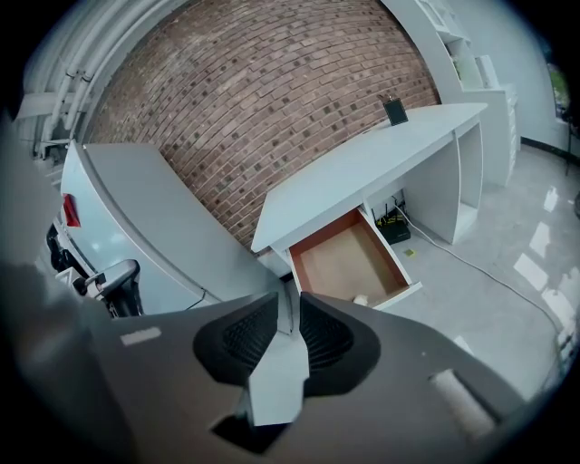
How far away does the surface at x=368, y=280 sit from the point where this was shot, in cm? Around 40.8 cm
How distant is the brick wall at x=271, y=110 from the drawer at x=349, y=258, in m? Around 0.899 m
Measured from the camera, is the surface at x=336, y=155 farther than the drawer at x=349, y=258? Yes
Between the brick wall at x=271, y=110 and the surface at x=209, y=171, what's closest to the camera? The brick wall at x=271, y=110
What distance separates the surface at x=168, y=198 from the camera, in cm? Around 56.1 cm
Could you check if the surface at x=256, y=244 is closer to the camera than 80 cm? Yes
